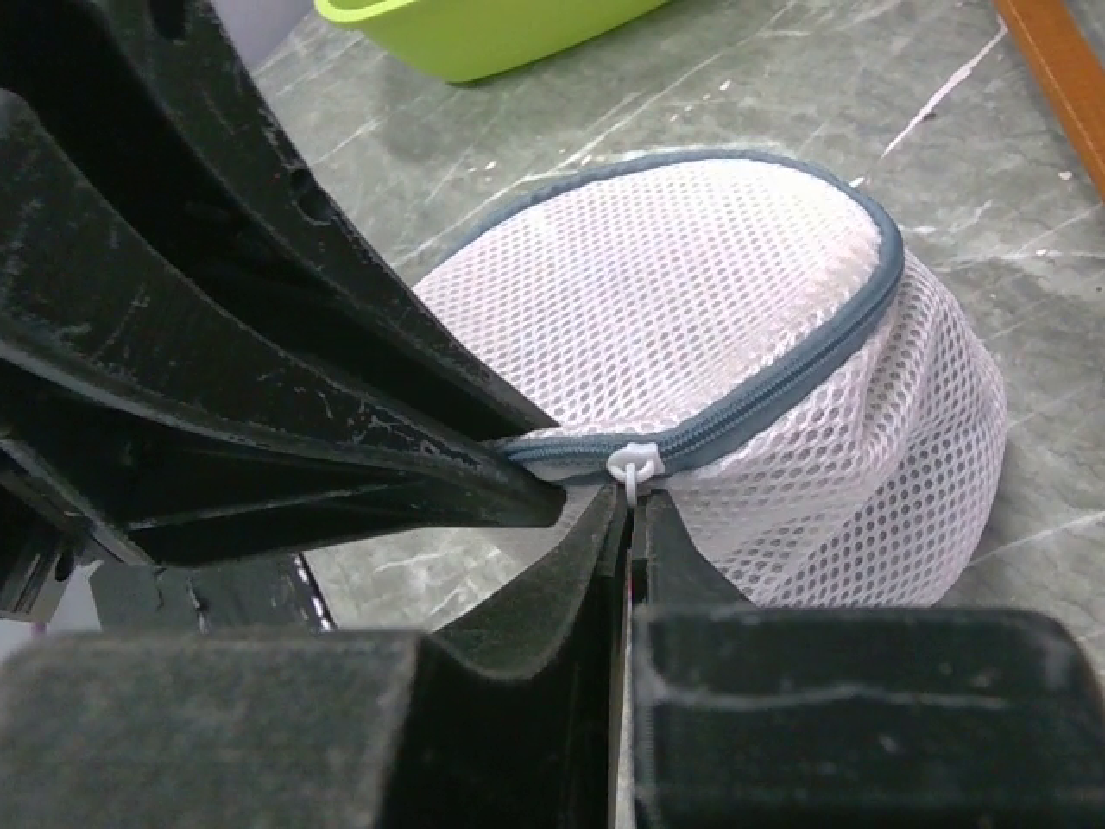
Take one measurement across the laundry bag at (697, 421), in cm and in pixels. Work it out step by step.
Real size: about 10.2 cm
Edge pixels: (562, 528), (908, 256)
Size in the image = sqrt((908 - 562)^2 + (528 - 256)^2) = 440 px
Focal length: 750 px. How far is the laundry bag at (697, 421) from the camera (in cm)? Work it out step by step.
Depth = focal length * real size / size in the image = 750 * 10.2 / 440 = 17.4 cm
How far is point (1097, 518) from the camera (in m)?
0.243
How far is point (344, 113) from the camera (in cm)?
52.4
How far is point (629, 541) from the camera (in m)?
0.114
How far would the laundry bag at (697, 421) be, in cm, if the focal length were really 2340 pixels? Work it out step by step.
Depth = focal length * real size / size in the image = 2340 * 10.2 / 440 = 54.2 cm
